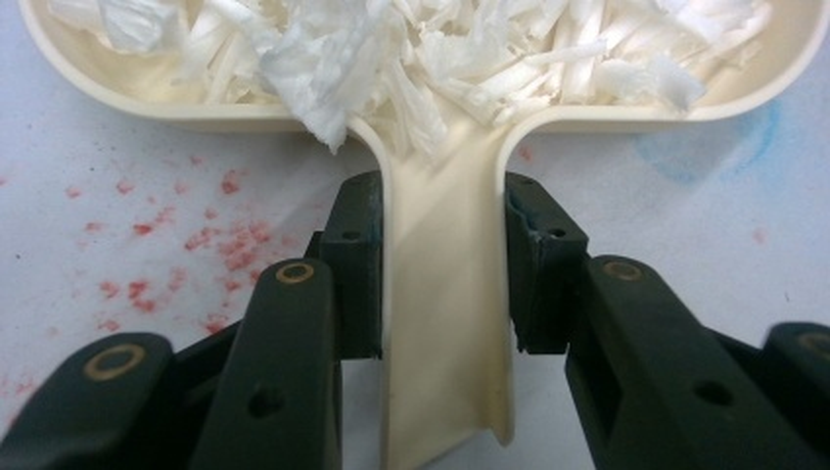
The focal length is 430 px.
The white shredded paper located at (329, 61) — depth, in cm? 8.2 cm
